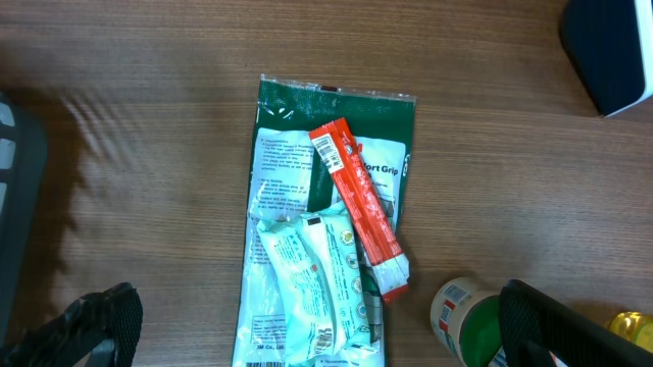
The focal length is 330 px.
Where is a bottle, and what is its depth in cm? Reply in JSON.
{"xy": [631, 325], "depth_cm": 30.6}
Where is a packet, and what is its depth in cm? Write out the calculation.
Location: (309, 246)
Edge pixels: (280, 290), (359, 274)
Span in the image = sqrt((359 - 280)**2 + (290 - 274)**2) = 81 px
Physical span ~ 6.4 cm
Distance = focal length * physical span / span in the image = 330 * 6.4 / 81 = 26.1 cm
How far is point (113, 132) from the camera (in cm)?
28.7
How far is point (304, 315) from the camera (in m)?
0.251
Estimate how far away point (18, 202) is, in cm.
25.8
